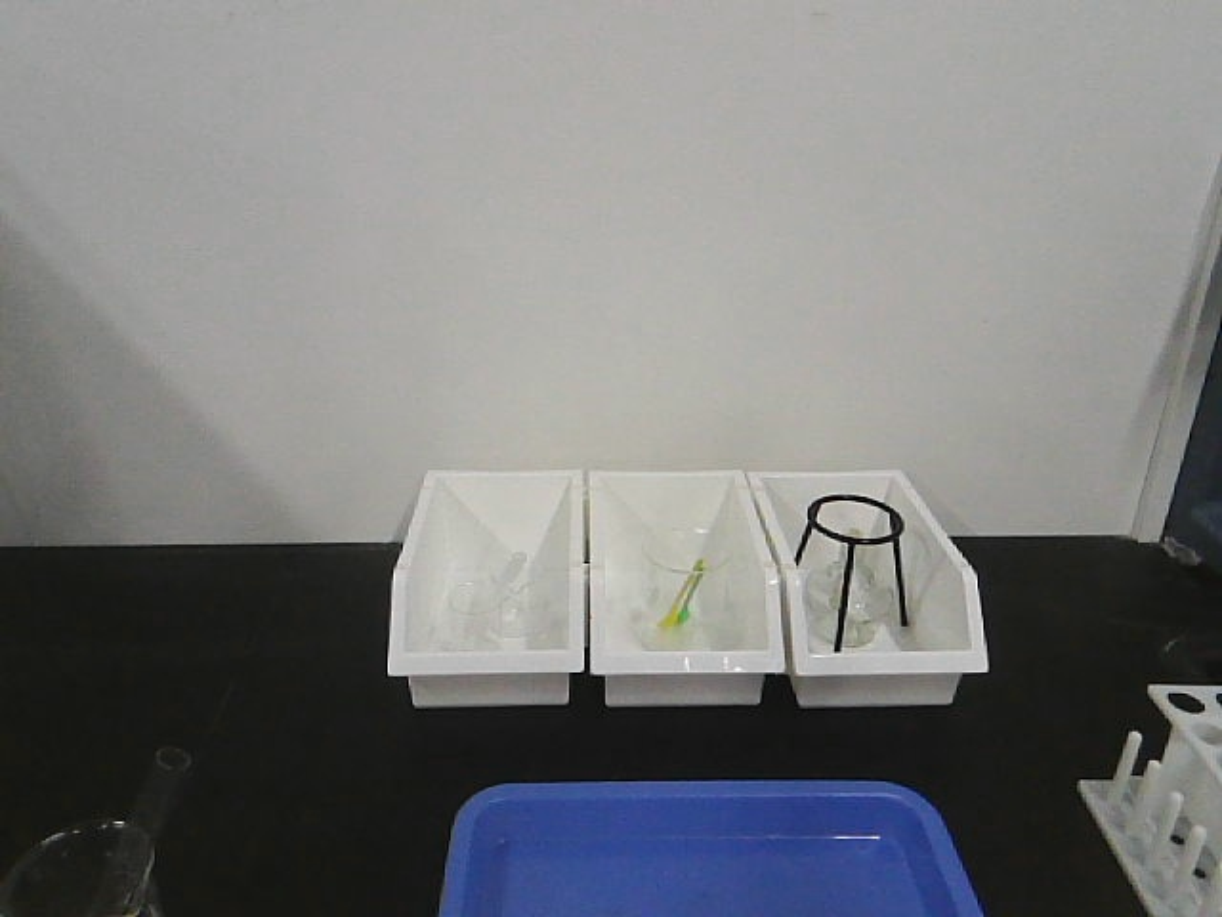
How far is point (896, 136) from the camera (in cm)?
86.3
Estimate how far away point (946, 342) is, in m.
0.949
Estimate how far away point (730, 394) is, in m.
0.960
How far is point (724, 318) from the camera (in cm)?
92.4
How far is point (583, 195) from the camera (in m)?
0.877
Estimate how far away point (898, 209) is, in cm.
89.3
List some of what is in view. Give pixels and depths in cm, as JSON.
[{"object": "glassware in left bin", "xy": [497, 614], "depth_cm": 88.0}, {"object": "glass beaker in middle bin", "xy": [680, 574], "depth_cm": 94.3}, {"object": "black wire tripod stand", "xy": [814, 528], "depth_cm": 92.9}, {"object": "glass flask in right bin", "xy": [873, 625], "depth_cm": 87.1}, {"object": "yellow green dropper", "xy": [678, 616], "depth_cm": 86.0}]
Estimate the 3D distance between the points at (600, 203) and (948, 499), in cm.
49.3
